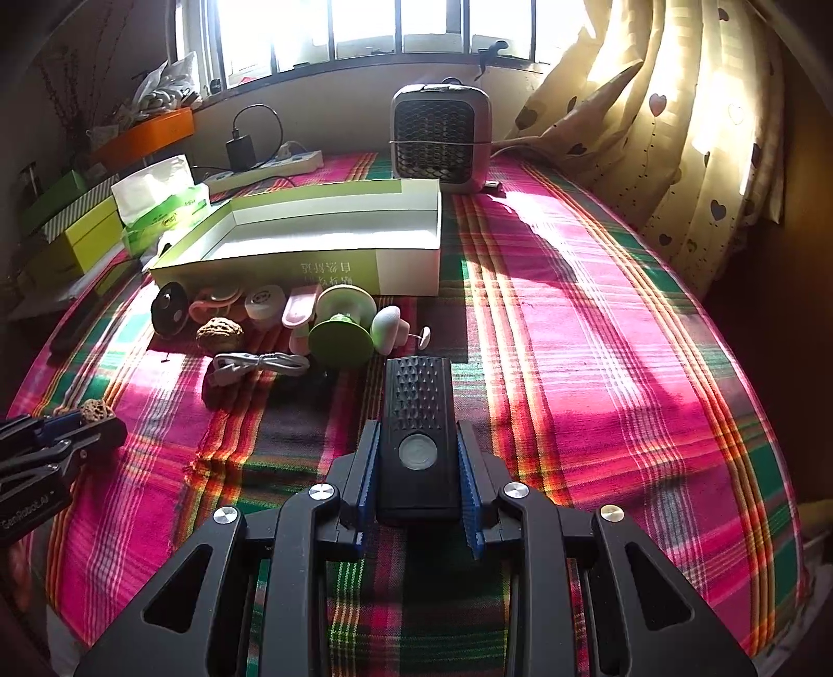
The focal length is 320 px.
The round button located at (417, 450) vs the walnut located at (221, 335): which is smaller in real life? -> The round button
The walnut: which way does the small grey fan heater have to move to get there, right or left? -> Left
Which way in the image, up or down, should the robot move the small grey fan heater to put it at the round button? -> Down
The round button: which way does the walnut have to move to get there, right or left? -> Right
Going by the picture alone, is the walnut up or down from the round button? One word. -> Up
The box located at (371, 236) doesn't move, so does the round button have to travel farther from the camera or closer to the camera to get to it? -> Farther
